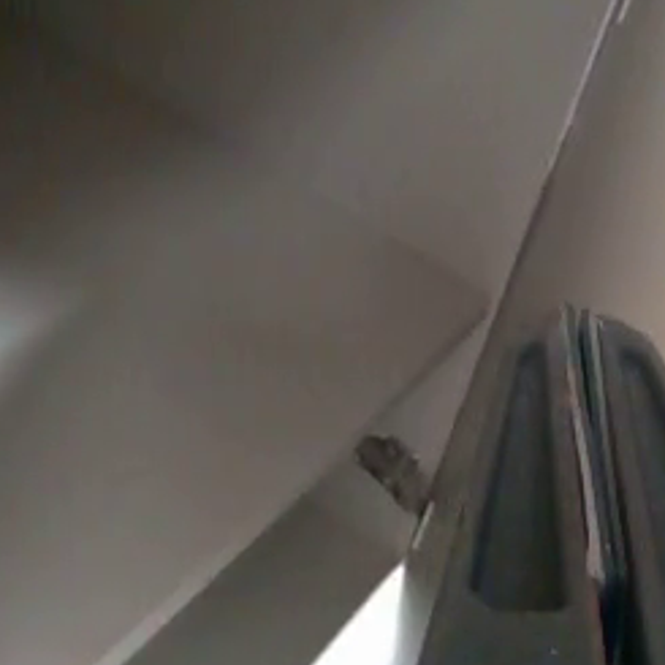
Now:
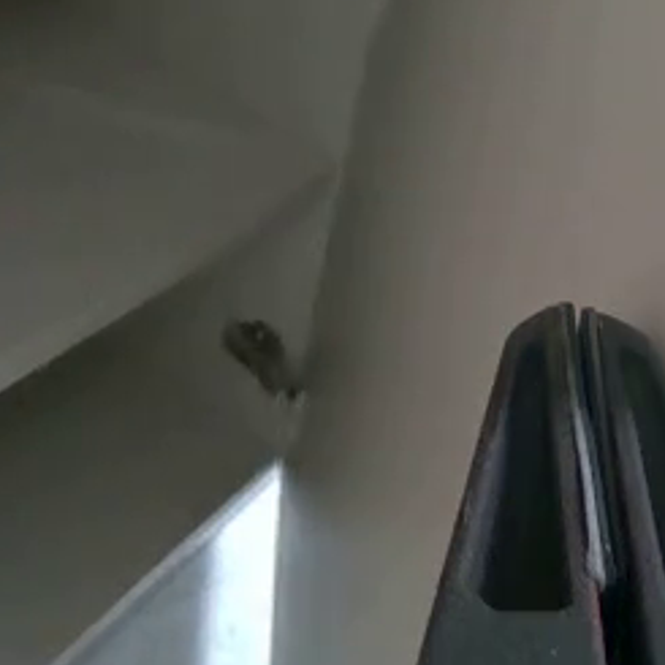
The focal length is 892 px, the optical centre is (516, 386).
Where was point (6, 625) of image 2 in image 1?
out of view
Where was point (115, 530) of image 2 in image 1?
[235, 638]
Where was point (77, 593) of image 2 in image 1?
out of view
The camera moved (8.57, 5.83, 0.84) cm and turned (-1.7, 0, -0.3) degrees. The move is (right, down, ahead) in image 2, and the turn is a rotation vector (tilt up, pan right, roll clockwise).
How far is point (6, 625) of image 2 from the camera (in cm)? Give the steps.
In image 1: out of view, so can't triangulate
Estimated depth ≈ 57.1 cm
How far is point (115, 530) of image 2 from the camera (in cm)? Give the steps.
In image 1: (235, 638)
Lens distortion: small
Without the rotation = (235, 638) rotated by (1.7, 0, 0.3) degrees = (236, 608)
Disparity in x = 236 - 115 = 121 px
Pixels from centre = 236 - 516 = -280 px
Depth = (focal length * move right - pixels from centre * move ahead) / disparity = (892 * 8.57 - (-280) * 0.84) / 121 = (7644.44 - (-235.2)) / 121 = 7879.64 / 121 = 65.1 cm
